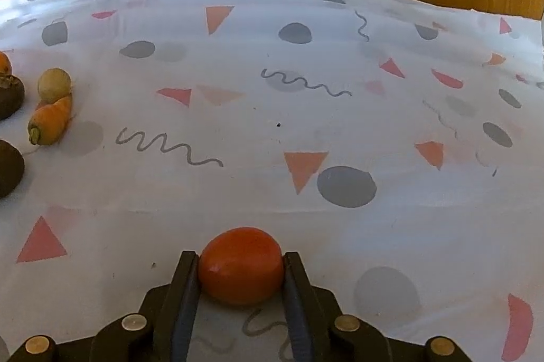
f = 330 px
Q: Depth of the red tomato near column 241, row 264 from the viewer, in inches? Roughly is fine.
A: approximately 4 inches
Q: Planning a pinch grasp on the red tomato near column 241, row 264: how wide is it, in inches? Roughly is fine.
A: approximately 1 inch
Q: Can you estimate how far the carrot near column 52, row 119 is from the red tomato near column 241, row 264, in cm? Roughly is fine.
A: approximately 14 centimetres
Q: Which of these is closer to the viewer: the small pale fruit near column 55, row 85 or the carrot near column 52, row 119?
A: the carrot
